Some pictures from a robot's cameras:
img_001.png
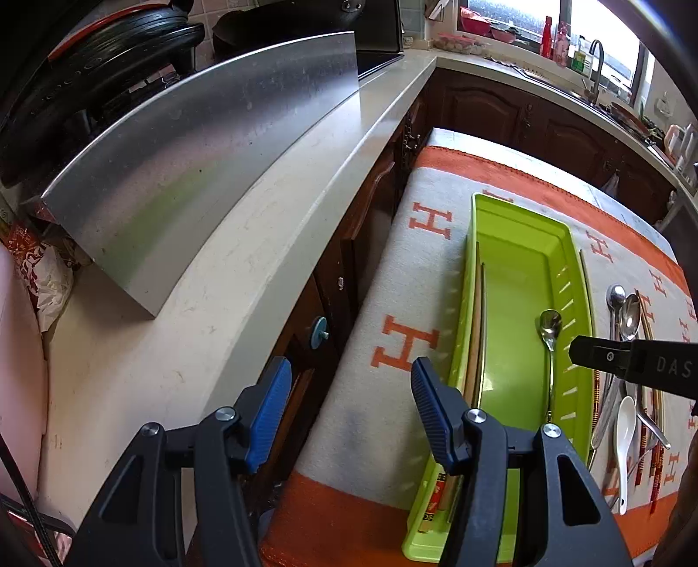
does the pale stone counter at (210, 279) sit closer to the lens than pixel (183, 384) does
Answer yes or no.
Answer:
No.
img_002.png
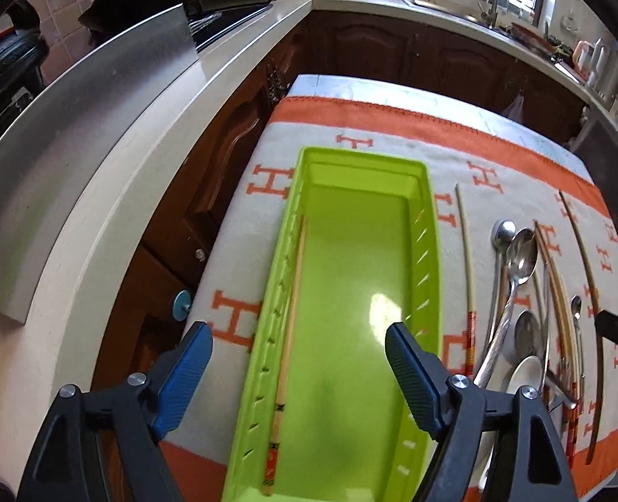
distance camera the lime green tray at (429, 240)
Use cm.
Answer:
19.4
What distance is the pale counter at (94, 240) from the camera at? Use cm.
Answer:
12.8
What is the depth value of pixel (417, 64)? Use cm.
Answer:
65.2
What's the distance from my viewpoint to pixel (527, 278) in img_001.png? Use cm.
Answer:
22.6
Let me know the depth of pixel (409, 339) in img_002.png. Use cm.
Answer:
9.7
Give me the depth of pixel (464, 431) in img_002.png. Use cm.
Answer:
4.9
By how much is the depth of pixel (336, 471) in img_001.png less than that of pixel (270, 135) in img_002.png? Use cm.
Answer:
15.4
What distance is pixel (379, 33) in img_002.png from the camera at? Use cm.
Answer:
59.4
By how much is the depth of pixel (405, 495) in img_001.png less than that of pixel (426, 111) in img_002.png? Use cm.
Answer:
20.6
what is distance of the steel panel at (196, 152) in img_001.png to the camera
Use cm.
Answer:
11.0
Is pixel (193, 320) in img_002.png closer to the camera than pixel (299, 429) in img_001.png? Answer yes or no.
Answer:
Yes.
